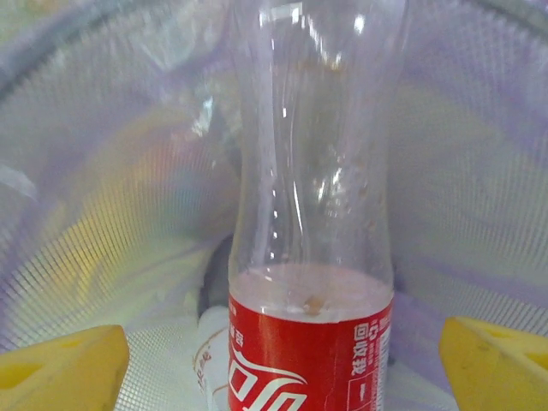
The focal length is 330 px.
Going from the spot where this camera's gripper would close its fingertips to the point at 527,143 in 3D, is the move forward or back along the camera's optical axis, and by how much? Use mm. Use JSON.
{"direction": "forward", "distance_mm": 40}

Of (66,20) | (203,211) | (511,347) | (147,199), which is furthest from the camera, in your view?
(203,211)

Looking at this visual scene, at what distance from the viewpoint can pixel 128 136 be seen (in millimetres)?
179

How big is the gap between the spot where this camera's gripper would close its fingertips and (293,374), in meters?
0.02

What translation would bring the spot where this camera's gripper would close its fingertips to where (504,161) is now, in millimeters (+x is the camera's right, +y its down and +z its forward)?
(101, -56, 55)

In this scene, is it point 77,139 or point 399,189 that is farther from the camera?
point 399,189

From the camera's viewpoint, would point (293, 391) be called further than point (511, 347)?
Yes

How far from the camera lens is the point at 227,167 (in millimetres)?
263

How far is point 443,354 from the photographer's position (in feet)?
0.30

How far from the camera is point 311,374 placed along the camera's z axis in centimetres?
10.6

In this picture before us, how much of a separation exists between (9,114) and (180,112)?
81mm

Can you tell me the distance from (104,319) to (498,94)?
0.777 ft

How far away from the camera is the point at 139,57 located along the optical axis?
151mm

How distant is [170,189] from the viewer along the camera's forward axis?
238 mm

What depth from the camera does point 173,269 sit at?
0.913ft

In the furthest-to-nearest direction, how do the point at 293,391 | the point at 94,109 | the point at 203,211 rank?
the point at 203,211 → the point at 94,109 → the point at 293,391

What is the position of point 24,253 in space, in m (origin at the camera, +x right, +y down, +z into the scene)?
(-0.113, 0.021, 0.148)

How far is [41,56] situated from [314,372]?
15.5 cm

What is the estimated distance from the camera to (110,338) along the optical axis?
0.09m

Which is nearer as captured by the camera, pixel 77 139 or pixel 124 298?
pixel 77 139

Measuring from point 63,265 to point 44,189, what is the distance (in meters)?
0.04

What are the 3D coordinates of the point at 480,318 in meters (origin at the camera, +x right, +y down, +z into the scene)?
(0.119, 0.065, 0.192)

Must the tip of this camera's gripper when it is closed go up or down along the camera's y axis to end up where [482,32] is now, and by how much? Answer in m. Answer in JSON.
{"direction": "up", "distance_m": 0.101}

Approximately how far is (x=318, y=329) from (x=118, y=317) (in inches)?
6.43

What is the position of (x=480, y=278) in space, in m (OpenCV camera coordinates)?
(0.118, 0.042, 0.191)

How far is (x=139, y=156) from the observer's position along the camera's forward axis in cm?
19.3

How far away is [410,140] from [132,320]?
0.22 metres
